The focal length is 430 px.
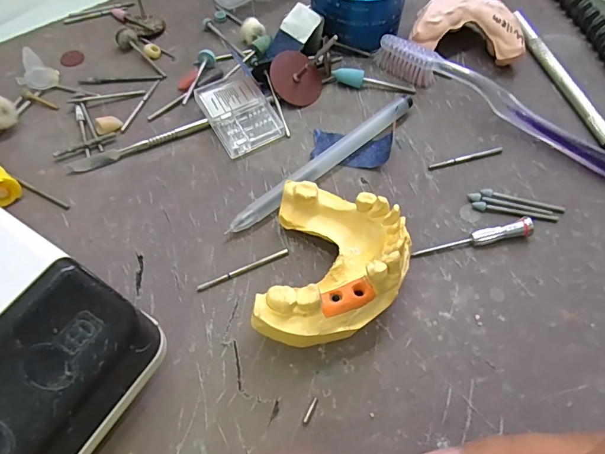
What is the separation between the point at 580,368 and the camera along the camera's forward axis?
7.08 inches

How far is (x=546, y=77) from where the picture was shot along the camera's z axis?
269 millimetres

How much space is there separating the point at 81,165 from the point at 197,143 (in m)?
0.060

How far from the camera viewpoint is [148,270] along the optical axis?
19.7 cm

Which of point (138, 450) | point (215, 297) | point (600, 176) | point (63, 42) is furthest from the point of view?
point (63, 42)

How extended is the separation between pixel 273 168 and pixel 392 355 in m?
0.111

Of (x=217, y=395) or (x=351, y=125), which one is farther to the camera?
(x=351, y=125)

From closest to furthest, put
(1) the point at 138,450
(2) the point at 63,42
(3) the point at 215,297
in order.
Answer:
1. (1) the point at 138,450
2. (3) the point at 215,297
3. (2) the point at 63,42

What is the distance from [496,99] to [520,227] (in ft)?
0.265

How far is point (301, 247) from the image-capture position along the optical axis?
0.206 meters

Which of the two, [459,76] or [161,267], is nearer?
[161,267]

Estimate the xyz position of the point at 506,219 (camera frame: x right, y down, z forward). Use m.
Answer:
(0.100, -0.004, 0.213)

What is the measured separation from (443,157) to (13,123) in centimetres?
23.2

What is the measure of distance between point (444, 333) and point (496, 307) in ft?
0.092

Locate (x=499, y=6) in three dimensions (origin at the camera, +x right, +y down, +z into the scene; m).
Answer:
(0.118, -0.132, 0.260)

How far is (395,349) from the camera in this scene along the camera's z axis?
18.2 cm

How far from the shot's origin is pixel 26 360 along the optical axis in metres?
0.117

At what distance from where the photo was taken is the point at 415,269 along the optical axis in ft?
0.659

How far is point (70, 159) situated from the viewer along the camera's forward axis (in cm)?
22.7

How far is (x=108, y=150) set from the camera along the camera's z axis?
0.231 metres

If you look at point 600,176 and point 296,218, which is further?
point 600,176

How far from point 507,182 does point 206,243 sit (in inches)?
6.20

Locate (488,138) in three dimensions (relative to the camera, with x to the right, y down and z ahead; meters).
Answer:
(0.104, -0.049, 0.243)
